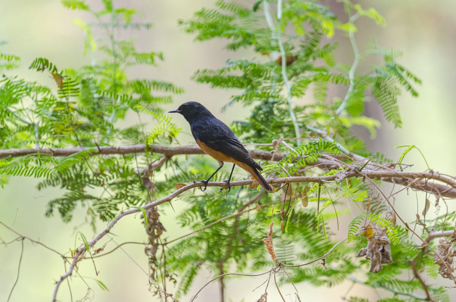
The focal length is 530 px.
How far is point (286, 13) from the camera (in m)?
0.75
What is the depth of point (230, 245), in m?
0.62
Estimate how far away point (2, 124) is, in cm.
62.3
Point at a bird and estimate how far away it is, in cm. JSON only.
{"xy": [218, 142], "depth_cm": 55.8}
